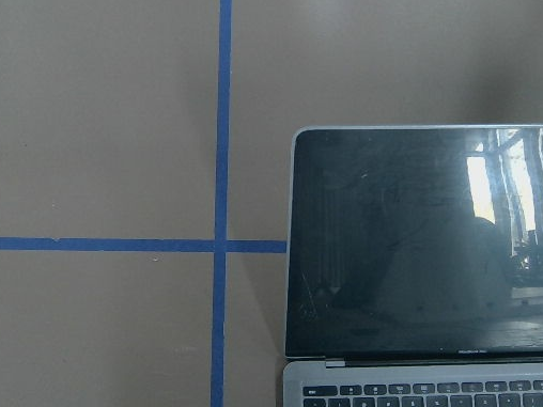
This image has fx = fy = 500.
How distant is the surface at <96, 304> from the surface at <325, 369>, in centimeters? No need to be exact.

approximately 19 cm

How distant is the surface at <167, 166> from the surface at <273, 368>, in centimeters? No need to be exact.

approximately 19 cm

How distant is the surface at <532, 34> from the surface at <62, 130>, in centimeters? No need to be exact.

approximately 42 cm

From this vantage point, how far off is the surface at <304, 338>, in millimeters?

approximately 373 mm

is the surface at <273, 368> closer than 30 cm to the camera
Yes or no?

no

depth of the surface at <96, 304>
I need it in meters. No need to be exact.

approximately 0.40 m

